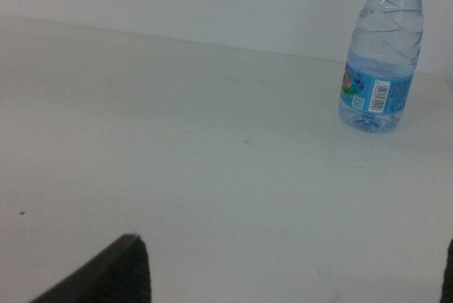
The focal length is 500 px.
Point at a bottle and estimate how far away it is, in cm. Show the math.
Location: (385, 45)
Edge pixels: (354, 32), (419, 48)
Size in the image = √((419 − 354)² + (48 − 32)²) = 67 px
Physical size ≈ 6.1 cm
Depth = focal length × physical size / size in the image = 500 × 6.1 / 67 = 45.5 cm
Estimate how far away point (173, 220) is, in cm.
35.0
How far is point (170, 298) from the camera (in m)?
0.294
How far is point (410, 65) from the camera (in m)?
0.461
